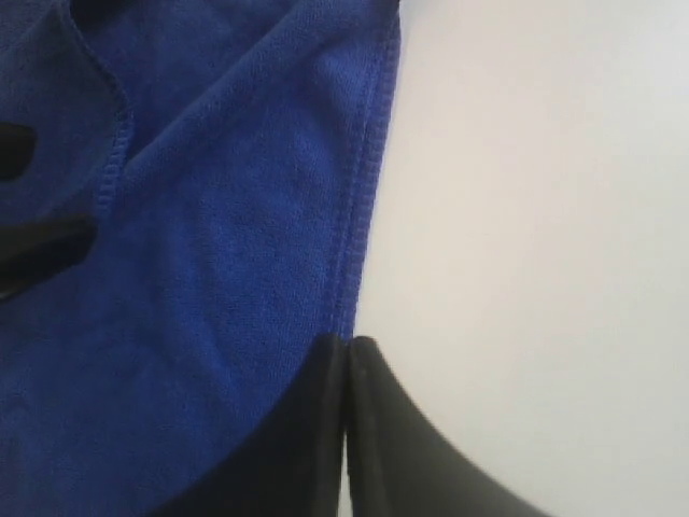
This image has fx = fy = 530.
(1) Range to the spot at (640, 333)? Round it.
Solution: 8 inches
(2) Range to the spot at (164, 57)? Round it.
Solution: 9 inches
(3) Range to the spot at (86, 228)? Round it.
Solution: 8 inches
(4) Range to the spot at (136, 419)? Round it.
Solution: 8 inches
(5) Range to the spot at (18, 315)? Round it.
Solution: 9 inches
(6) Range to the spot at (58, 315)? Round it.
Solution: 9 inches
